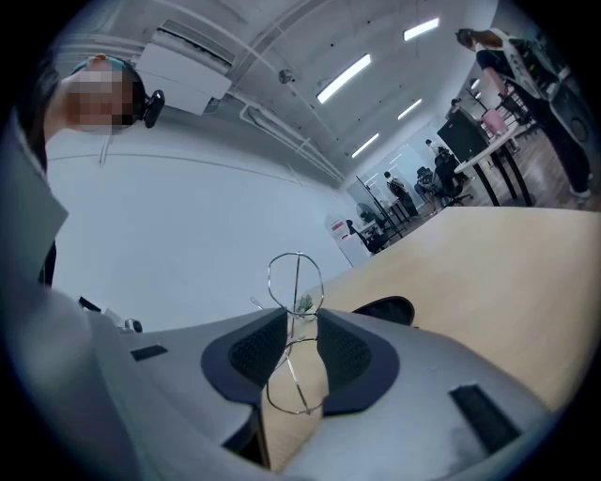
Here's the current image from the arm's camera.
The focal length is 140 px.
(1) The case at (385,308) is less than 0.1 m from camera, true?
(1) No
(2) Yes
Solution: (1) No
(2) From the camera, how far is the surface at (302,209)?
(1) 4.16 m
(2) 2.00 m
Solution: (2) 2.00 m
(3) Please verify whether the lens is less than 0.8 m from the surface at (242,211).
(1) Yes
(2) No
Solution: (2) No
(4) Is it the surface at (223,156) or the surface at (313,208) that's farther from the camera?
(1) the surface at (313,208)
(2) the surface at (223,156)
Solution: (1) the surface at (313,208)
(5) Report the depth value at the surface at (358,117).
(1) 3.59 m
(2) 10.04 m
(3) 6.00 m
(4) 16.78 m
Solution: (1) 3.59 m
(6) Range to the surface at (265,164)?
(1) 1.99 m
(2) 1.18 m
Solution: (1) 1.99 m
(7) I'd like the distance from the camera to the surface at (238,128).
(1) 0.99 m
(2) 2.11 m
Solution: (2) 2.11 m
